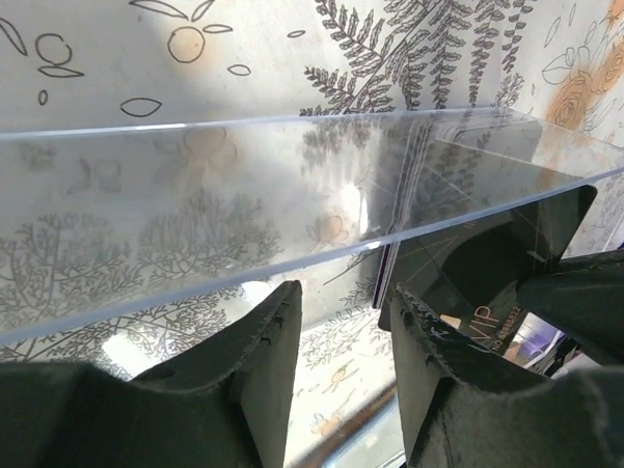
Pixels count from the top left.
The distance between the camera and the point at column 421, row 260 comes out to 16.5 cm.
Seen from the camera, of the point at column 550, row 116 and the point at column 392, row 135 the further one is the point at column 550, row 116.
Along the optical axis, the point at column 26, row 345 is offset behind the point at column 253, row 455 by 4.2 cm.
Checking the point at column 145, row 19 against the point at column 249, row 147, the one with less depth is the point at column 145, row 19.
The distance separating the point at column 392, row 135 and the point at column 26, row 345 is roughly 12.3 cm.
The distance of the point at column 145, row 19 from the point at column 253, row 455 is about 8.9 cm.
